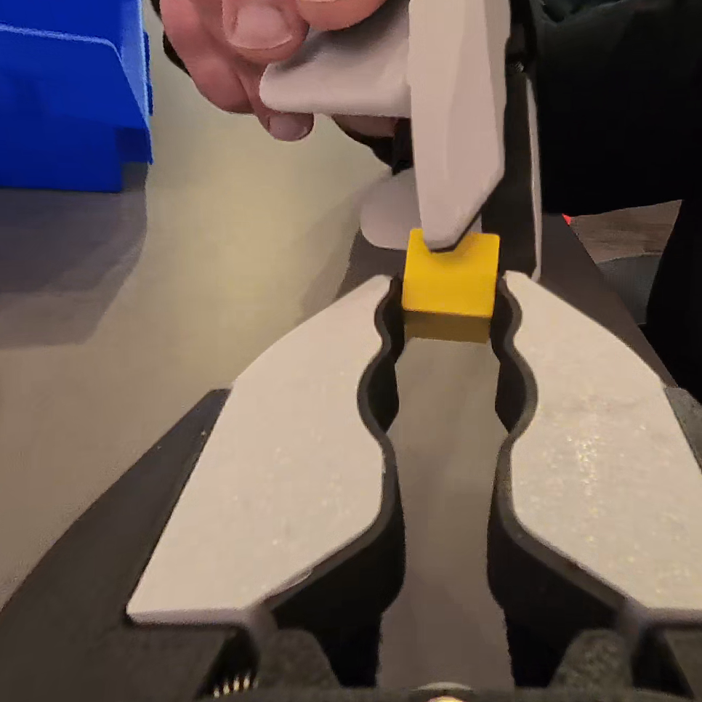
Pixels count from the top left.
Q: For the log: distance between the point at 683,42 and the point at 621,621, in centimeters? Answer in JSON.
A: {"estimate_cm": 42.0}
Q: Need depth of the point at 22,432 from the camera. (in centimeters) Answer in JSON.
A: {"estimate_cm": 28.3}
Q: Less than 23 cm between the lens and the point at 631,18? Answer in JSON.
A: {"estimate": false}
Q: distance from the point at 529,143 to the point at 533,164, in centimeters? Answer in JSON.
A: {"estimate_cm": 0.6}
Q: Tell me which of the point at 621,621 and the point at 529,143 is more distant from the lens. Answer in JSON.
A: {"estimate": "point at 529,143"}
